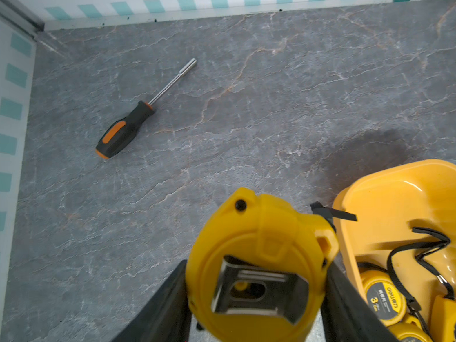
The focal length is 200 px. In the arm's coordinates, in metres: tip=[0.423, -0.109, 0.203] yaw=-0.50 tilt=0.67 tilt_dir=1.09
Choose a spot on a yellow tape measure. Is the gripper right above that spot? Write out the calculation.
Yellow tape measure: pixel (259, 232)
Going straight down, the gripper lands at: (254, 273)
Error right in the image ≈ 0.002 m
Error up in the image ≈ 0.021 m
Image right, in the arm's axes = (cos(yaw), sin(yaw)) = (cos(-0.50), sin(-0.50)) = (0.878, -0.479)
Image up, in the arm's axes = (-sin(yaw), cos(yaw)) = (0.479, 0.878)
Move = error right * image right + error up * image up = 0.002 * (0.878, -0.479) + 0.021 * (0.479, 0.878) = (0.012, 0.017) m
New position = tip + move = (0.423, -0.109) + (0.012, 0.017) = (0.435, -0.092) m
Length of the move = sqrt(0.012^2 + 0.017^2) = 0.021 m
Lined up (within 0.02 m)? 0.021 >= 0.02, so no
